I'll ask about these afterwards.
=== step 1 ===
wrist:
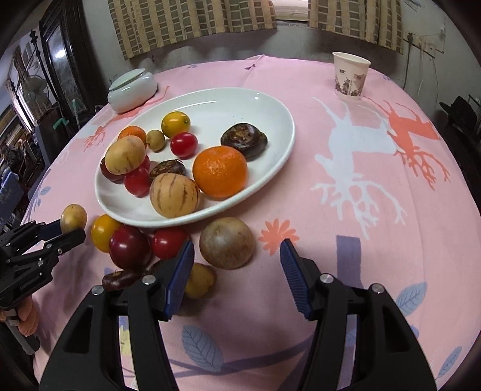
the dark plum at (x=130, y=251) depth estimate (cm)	12.5
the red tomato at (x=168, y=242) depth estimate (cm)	13.4
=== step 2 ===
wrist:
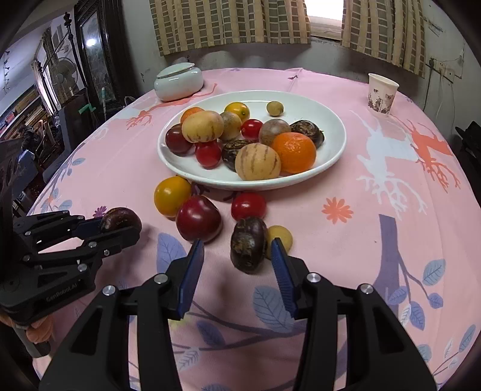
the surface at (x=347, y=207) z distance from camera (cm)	16.6
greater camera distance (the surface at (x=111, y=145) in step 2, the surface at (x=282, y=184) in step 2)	surface at (x=111, y=145) in step 2
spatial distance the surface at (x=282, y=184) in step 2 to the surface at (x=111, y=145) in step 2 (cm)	35.4
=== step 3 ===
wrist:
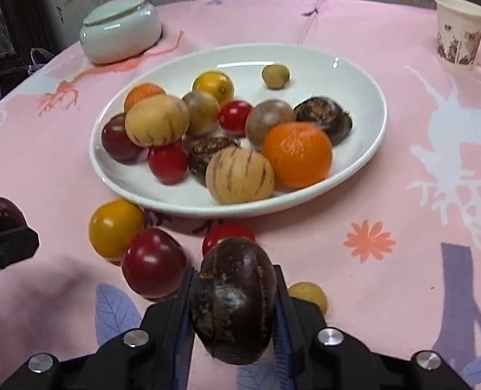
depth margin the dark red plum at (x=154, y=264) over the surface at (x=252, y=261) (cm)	7.0
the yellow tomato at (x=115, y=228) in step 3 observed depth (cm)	19.6
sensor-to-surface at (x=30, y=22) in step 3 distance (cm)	108.5
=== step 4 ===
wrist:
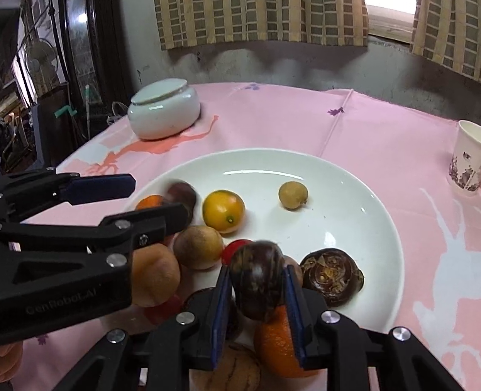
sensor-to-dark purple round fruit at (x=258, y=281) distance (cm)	9.6
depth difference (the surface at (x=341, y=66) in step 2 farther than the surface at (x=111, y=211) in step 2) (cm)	54.1
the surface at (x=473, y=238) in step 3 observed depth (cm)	18.0
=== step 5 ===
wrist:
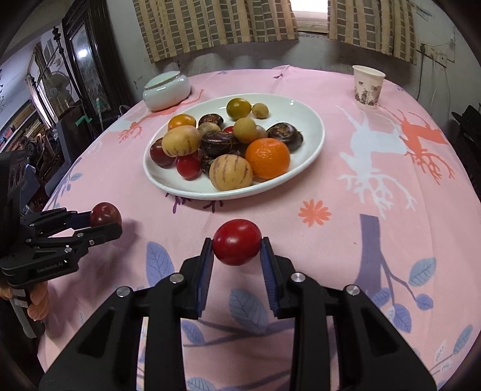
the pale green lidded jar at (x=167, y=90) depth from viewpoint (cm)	39.0
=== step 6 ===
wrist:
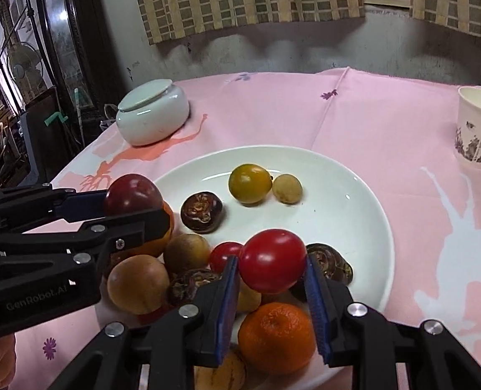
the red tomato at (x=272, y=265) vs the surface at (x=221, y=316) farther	red tomato at (x=272, y=265)
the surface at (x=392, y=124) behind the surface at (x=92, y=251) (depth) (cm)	20.1
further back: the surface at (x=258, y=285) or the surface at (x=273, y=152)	surface at (x=273, y=152)
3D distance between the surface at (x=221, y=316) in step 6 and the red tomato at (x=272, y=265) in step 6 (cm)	3.6
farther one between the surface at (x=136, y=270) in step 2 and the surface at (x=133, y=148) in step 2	surface at (x=133, y=148) in step 2
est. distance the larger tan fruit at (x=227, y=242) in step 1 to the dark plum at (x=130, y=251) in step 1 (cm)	8.0
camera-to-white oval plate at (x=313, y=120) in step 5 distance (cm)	23.3
